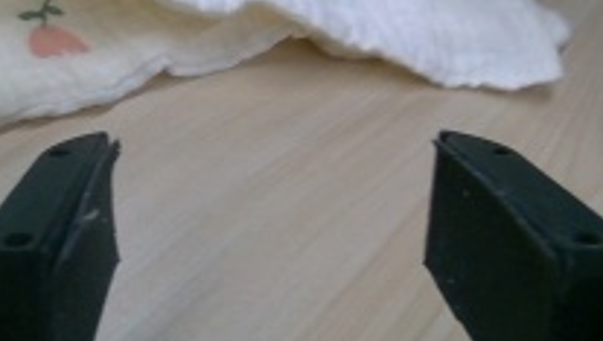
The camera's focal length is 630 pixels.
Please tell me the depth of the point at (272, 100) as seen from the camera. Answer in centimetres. 20.9 cm.
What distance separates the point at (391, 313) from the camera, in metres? 0.175 m.
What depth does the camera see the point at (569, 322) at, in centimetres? 7.5 cm.
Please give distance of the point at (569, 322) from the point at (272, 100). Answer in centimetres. 14.5 cm.
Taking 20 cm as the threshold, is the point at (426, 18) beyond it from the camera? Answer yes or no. Yes.
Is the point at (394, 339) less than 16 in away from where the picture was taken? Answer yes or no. Yes.
